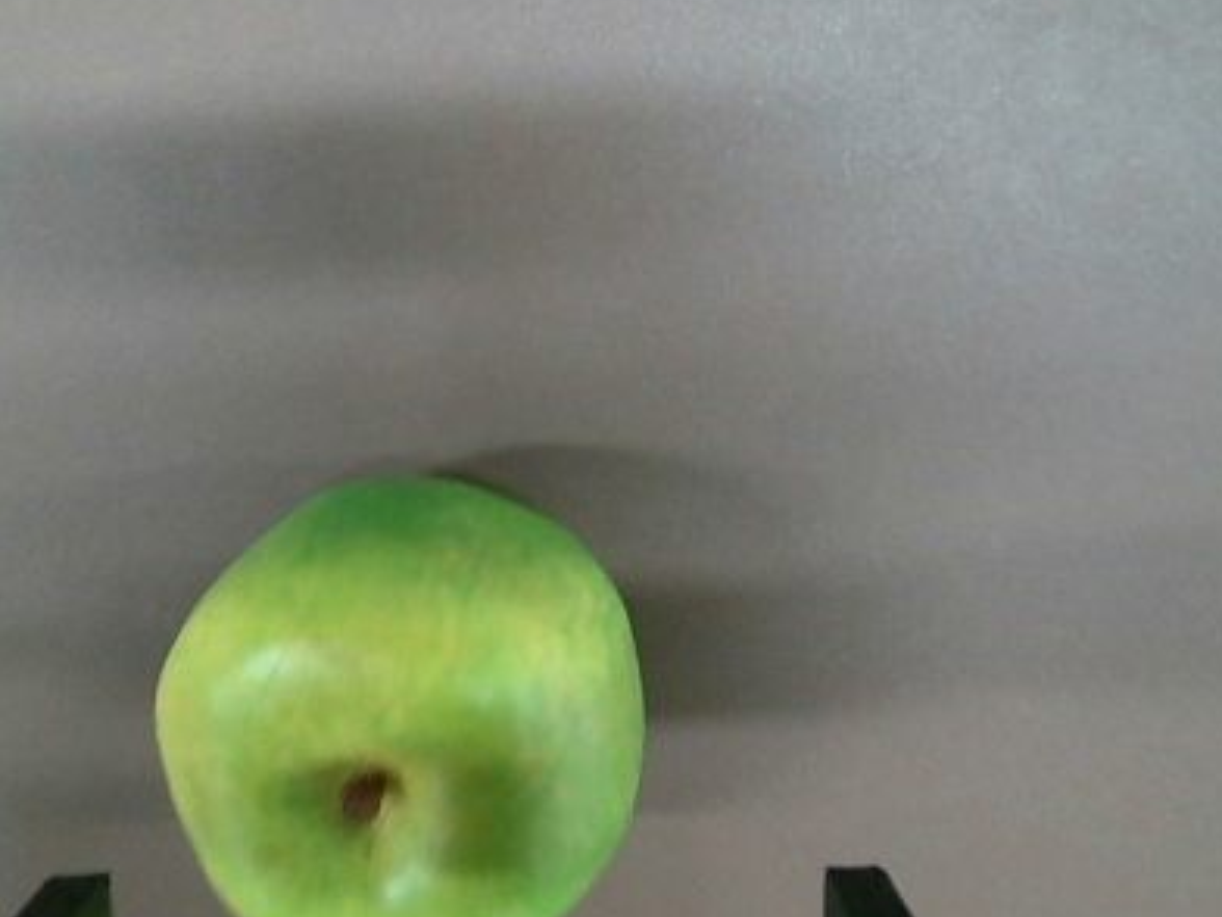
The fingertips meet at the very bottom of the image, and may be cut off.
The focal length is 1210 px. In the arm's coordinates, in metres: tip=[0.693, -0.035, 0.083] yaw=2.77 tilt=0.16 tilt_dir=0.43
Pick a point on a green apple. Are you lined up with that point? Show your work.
Green apple: at (400, 715)
Spot straight below the gripper: (491, 819)
Error right in the image ~ -0.013 m
Error up in the image ~ 0.016 m
Image right, in the arm's axes = (cos(yaw), sin(yaw)) = (cos(2.77), sin(2.77)) = (-0.932, 0.363)
Image up, in the arm's axes = (-sin(yaw), cos(yaw)) = (-0.363, -0.932)
Move = error right * image right + error up * image up = -0.013 * (-0.932, 0.363) + 0.016 * (-0.363, -0.932) = (0.006, -0.020) m
Goal = tip + move = (0.693, -0.035) + (0.006, -0.020) = (0.699, -0.055) m
Length of the move = sqrt(0.006**2 + (-0.020)**2) = 0.021 m
Lined up (within 0.02 m)? 0.021 >= 0.02, so no
